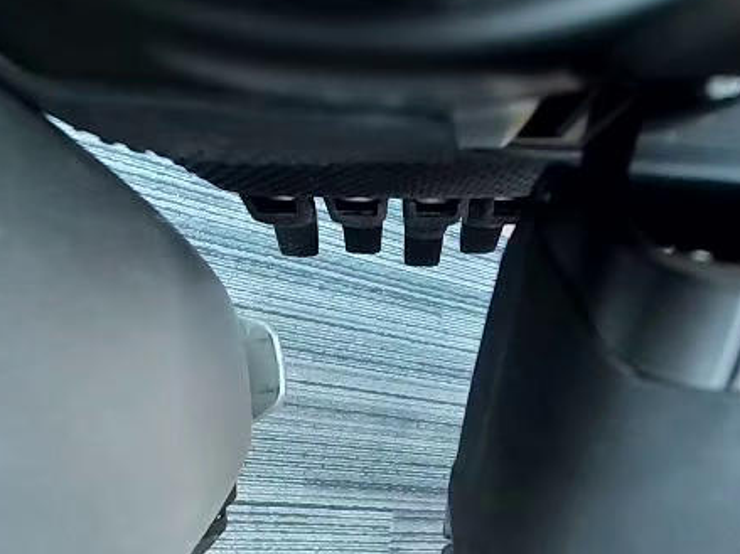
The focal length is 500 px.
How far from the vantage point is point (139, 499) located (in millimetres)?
68

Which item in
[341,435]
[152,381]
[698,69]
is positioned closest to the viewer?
[698,69]

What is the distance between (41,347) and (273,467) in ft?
1.48

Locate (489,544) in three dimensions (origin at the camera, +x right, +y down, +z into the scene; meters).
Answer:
(0.014, 0.031, 0.055)

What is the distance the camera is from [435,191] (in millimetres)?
78

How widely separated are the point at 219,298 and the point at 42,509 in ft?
0.14

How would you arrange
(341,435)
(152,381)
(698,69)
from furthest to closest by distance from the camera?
(341,435) → (152,381) → (698,69)

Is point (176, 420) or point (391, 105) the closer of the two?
point (391, 105)

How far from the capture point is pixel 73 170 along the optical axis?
6.6cm

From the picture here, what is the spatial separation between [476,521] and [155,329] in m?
0.05

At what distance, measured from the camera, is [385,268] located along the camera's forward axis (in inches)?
21.65

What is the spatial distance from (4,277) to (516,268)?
53 mm

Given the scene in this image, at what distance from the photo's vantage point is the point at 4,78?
5.6cm

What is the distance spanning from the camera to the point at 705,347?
4.1 cm

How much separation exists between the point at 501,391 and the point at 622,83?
0.03 metres

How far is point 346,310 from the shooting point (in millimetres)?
524

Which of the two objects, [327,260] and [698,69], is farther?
[327,260]

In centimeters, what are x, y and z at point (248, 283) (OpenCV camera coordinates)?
(-11.7, 0.7, 49.3)

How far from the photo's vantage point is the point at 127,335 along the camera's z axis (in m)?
0.07

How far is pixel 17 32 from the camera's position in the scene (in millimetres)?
49

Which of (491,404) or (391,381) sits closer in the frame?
(491,404)

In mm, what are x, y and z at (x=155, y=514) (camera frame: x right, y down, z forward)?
(-31, 34, 71)
